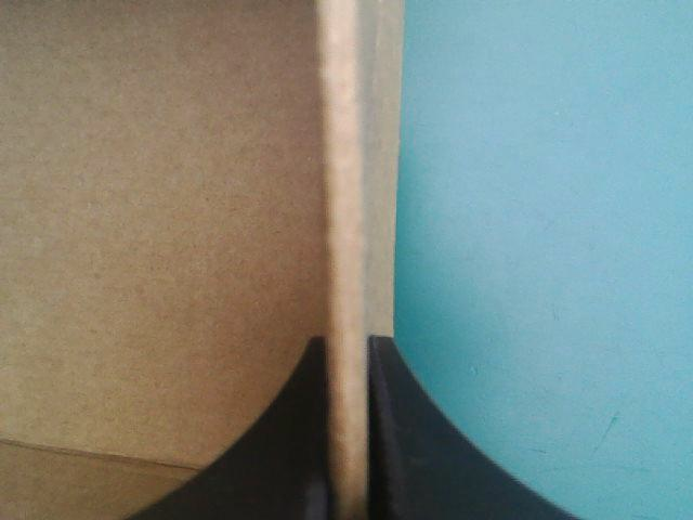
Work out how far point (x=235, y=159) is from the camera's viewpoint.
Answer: 6.6 inches.
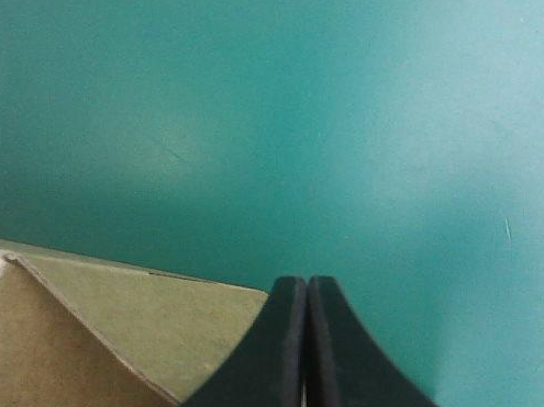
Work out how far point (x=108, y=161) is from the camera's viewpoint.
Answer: 13.2 inches.
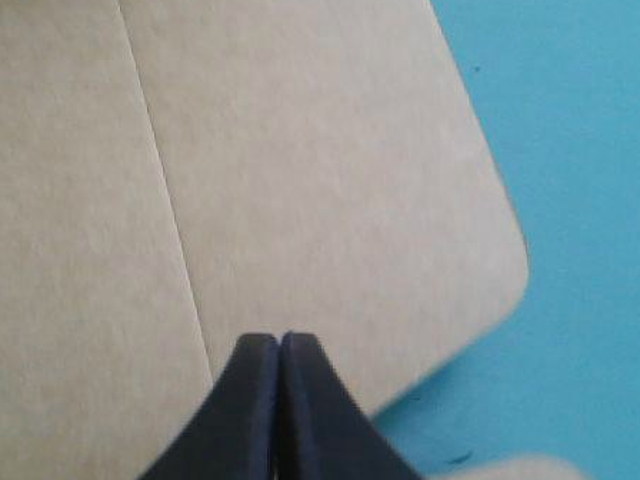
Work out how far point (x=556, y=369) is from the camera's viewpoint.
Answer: 10.0 inches.
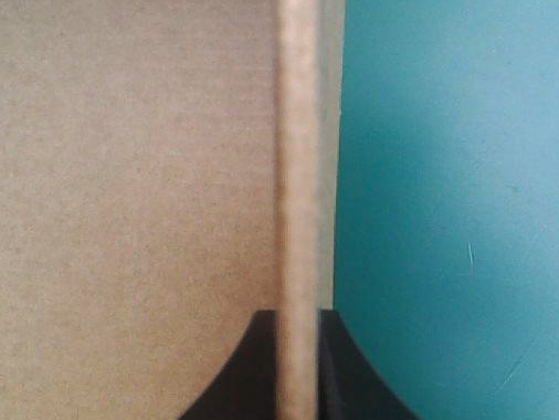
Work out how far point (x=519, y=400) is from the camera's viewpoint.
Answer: 10.1 inches.
